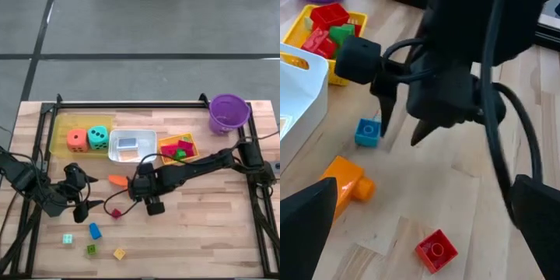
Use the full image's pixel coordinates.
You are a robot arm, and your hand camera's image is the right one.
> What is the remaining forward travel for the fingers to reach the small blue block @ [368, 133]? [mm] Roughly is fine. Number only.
233
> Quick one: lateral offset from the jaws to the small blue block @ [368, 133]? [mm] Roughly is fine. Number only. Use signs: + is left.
54
